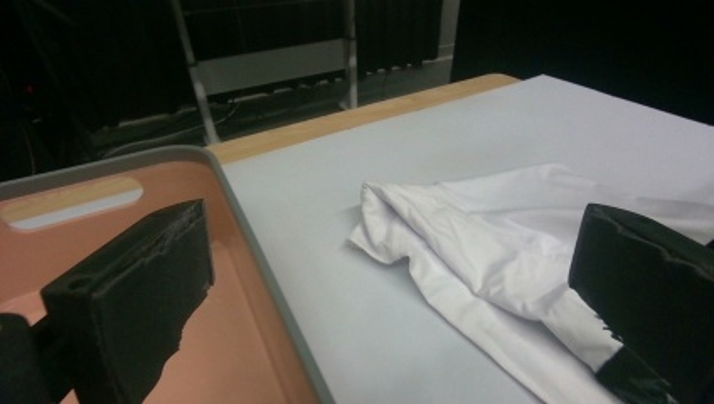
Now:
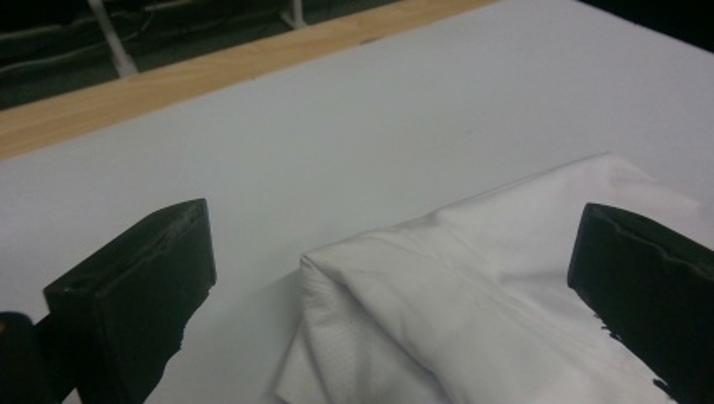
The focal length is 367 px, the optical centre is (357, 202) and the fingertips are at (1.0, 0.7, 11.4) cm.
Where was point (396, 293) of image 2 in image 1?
[410, 205]
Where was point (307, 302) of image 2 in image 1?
[364, 204]
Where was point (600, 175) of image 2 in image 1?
[543, 172]
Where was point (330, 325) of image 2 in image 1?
[375, 214]
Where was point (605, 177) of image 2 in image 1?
[546, 172]
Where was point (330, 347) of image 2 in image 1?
[374, 223]
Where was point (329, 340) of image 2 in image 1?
[373, 220]
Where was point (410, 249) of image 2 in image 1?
[420, 193]
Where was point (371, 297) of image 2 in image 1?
[396, 202]
